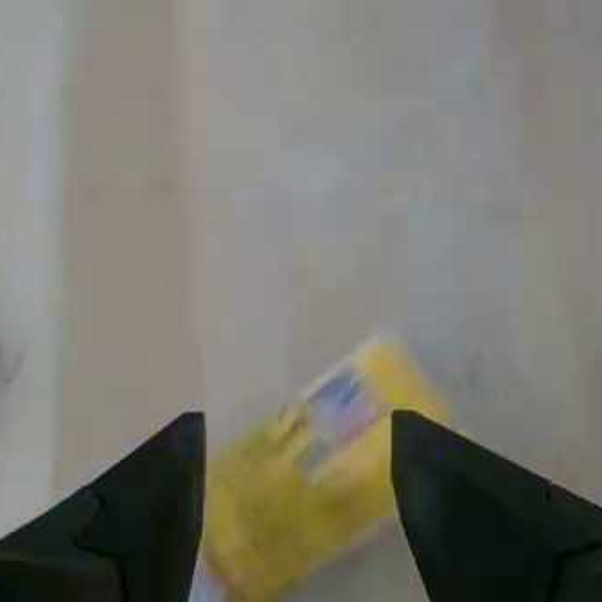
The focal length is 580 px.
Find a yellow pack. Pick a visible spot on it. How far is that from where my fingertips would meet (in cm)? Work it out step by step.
Where the fingertips would meet: at (294, 431), depth ≈ 11.0 cm
Yellow pack: at (301, 496), depth ≈ 13.3 cm
Forward = object depth − fingertip depth = 13.3 − 11.0 = 2.3 cm
Right of the fingertips ≈ 0.4 cm
Down from the fingertips ≈ 1.9 cm
Distance = √(forward² + right² + down²) = √(2.3² + 0.4² + 1.9²) = 3.0 cm
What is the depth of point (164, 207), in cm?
17.6
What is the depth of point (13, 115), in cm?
20.8
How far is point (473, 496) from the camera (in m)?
0.07
